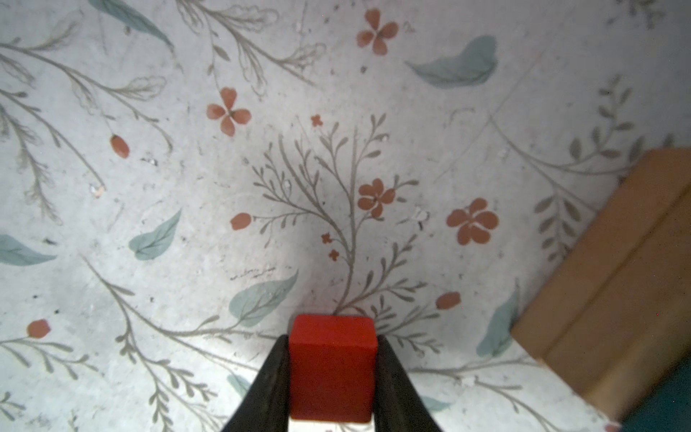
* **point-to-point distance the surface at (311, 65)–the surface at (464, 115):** 2 inches.
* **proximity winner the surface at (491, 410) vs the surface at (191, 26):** The surface at (191, 26).
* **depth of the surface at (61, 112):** 3 inches.
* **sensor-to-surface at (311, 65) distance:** 3 inches.
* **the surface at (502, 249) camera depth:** 3 inches.
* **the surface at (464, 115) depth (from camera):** 3 inches.
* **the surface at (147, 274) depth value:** 4 inches.
